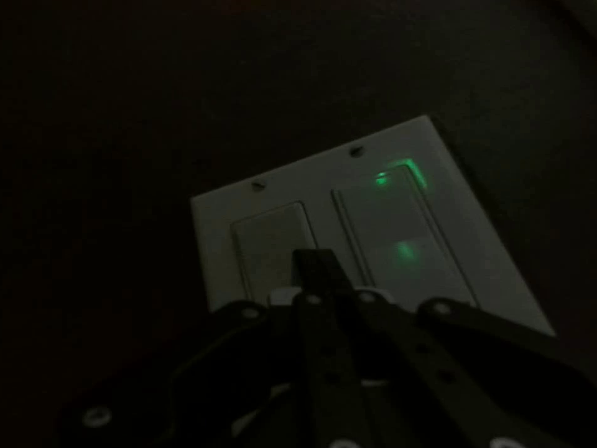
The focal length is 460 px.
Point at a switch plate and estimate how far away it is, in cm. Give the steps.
Position in the image: (324, 217)
Opposite edges: (191, 202), (492, 226)
Span in the image = sqrt((492 - 191)^2 + (226 - 202)^2) = 302 px
Physical span: about 12.2 cm
Depth = focal length * physical span / span in the image = 460 * 12.2 / 302 = 18.6 cm
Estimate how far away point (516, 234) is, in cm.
17.0
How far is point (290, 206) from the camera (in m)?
0.195
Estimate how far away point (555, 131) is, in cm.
18.1
